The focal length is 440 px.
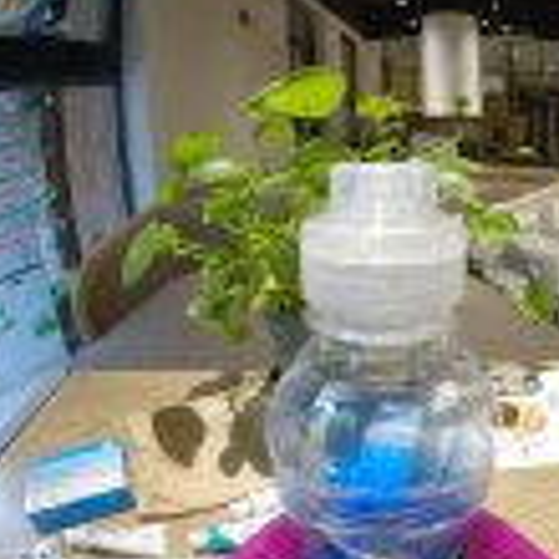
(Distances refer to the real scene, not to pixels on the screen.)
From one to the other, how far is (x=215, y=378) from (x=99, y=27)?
61.05 inches

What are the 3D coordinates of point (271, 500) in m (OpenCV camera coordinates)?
(-0.012, 0.160, 0.300)

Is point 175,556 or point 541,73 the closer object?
point 175,556

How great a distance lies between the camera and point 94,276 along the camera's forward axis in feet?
3.717

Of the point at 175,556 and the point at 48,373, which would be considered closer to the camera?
the point at 175,556

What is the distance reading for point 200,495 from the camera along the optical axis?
1.018 feet

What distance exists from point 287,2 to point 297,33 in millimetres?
366

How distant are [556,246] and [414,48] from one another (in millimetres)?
5814

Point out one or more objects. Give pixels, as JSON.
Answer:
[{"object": "bench", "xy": [200, 327]}]

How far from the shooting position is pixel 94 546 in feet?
0.900

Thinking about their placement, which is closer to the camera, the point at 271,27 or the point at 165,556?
the point at 165,556

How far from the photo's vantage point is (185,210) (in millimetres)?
1449

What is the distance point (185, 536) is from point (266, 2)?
3.270 meters

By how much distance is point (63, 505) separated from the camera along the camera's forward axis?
291 millimetres

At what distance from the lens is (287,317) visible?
0.356 m

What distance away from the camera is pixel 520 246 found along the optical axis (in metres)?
1.034

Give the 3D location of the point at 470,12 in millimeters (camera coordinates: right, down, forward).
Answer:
(2008, -3309, 4262)

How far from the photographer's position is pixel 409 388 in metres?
0.087
